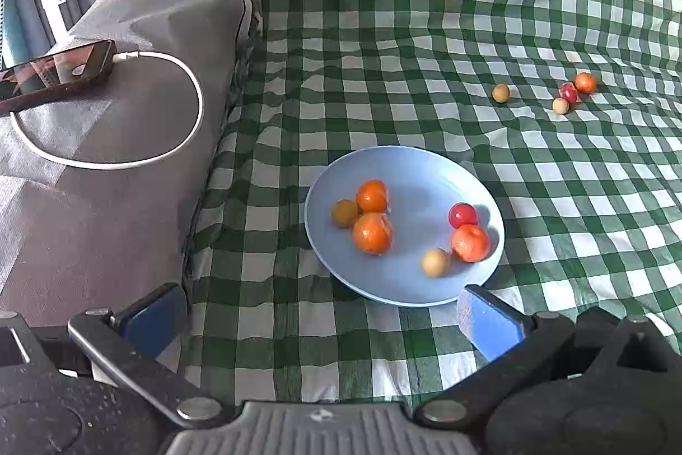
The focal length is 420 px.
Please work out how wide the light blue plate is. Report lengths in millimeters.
191 mm
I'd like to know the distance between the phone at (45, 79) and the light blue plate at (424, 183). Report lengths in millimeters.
379 mm
